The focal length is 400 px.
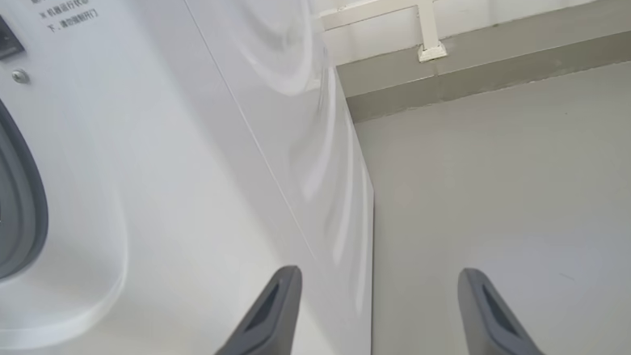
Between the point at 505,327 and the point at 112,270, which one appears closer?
the point at 505,327

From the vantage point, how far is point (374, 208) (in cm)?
71.2

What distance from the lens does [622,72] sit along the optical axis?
2.632ft

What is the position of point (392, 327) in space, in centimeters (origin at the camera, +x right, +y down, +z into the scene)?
(10.1, 19.8, 50.3)

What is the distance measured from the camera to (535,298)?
1.511 feet

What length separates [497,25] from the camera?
104.4 centimetres

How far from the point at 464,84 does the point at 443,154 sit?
0.235 meters

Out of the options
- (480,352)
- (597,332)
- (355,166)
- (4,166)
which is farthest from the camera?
(355,166)

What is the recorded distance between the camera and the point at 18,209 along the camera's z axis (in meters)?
0.309

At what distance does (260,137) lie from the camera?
0.978ft

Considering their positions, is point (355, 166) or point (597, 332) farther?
point (355, 166)

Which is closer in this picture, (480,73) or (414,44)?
(480,73)

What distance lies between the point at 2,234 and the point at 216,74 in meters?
0.223

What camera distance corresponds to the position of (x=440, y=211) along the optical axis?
653 millimetres

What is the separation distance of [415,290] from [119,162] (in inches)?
16.41

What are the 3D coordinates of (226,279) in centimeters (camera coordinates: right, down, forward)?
(-6.6, 7.8, 30.8)

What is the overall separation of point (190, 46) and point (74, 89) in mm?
64

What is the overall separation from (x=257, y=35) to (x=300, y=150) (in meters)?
0.103

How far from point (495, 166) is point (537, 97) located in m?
0.263

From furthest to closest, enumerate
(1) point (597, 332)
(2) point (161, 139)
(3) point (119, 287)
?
(1) point (597, 332) → (3) point (119, 287) → (2) point (161, 139)

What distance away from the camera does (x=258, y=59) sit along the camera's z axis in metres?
0.326

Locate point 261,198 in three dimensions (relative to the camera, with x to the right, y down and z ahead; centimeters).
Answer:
(-3.6, 1.5, 28.2)

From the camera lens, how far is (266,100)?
321 millimetres
